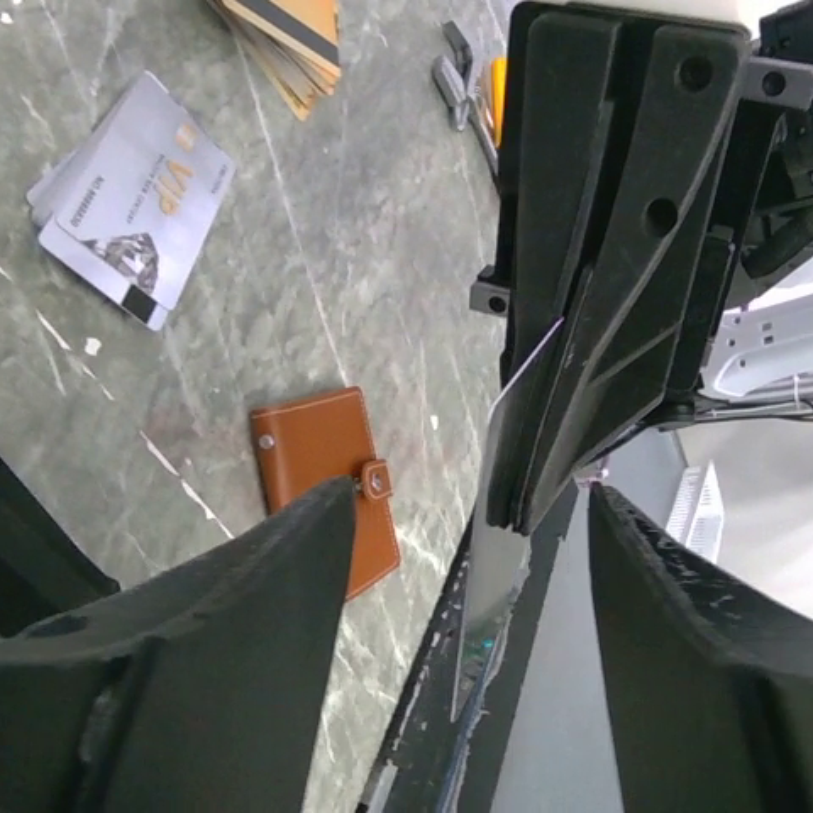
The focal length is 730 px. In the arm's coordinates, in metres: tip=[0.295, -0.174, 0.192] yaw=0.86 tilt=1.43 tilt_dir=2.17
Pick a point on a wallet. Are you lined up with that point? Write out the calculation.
Wallet: at (314, 444)
Spot straight below the gripper: (4, 561)
Offset right in the image ≈ 0.130 m
Offset up in the image ≈ 0.080 m
Image right, in the arm's axes = (cos(yaw), sin(yaw)) = (cos(0.86), sin(0.86)) = (0.652, 0.758)
Image up, in the arm's axes = (-sin(yaw), cos(yaw)) = (-0.758, 0.652)
Move = offset right × image right + offset up × image up = 0.130 × (0.652, 0.758) + 0.080 × (-0.758, 0.652) = (0.024, 0.151) m
Goal = tip + move = (0.295, -0.174) + (0.024, 0.151) = (0.319, -0.023) m
Length of the move = √(0.024² + 0.151²) = 0.153 m
Lined up (within 0.02 m)? 0.153 ≥ 0.02, so no
